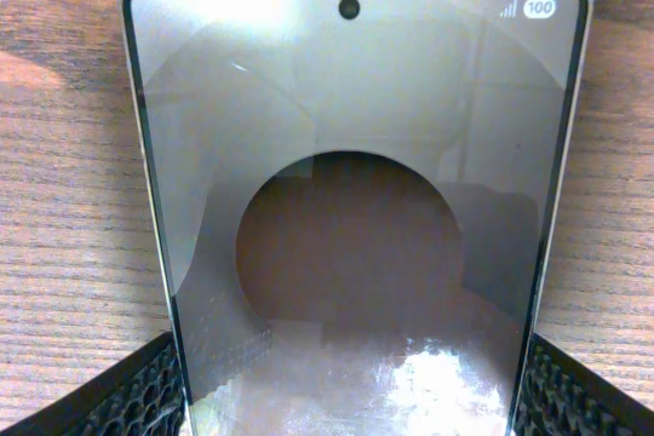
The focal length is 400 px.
In the end effector's frame, what displacement reaches the phone at 355,121, in centimetres?

Right 0.2 cm, then up 5.6 cm, then forward 0.3 cm.

